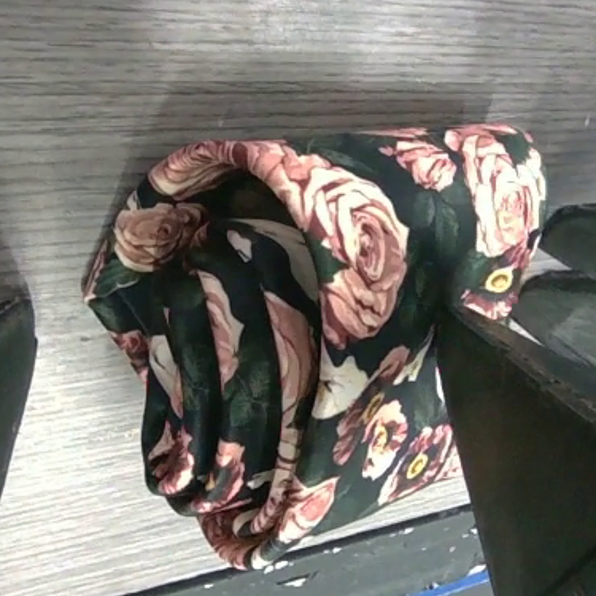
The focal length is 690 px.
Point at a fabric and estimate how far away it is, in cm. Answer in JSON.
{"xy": [288, 251], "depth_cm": 12.1}
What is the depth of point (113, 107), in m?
0.13
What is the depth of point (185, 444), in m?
0.12
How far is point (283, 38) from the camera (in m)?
0.13
